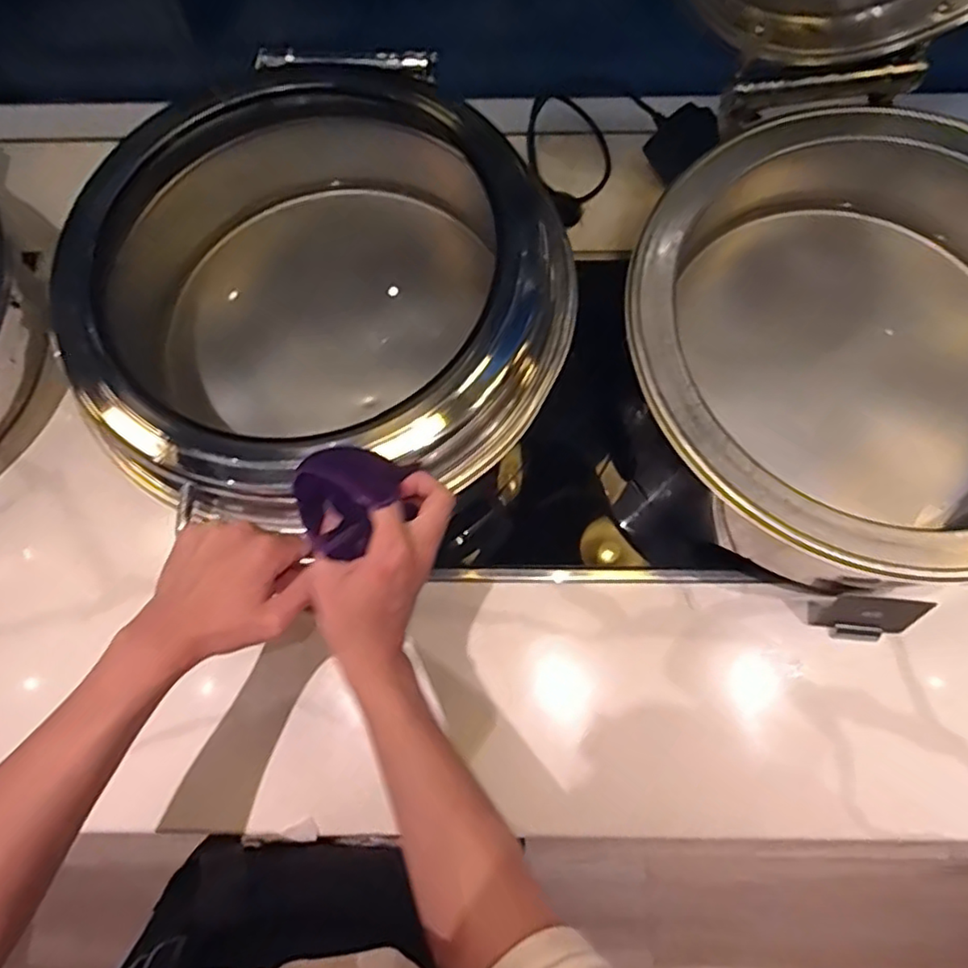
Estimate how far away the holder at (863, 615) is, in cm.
55.8
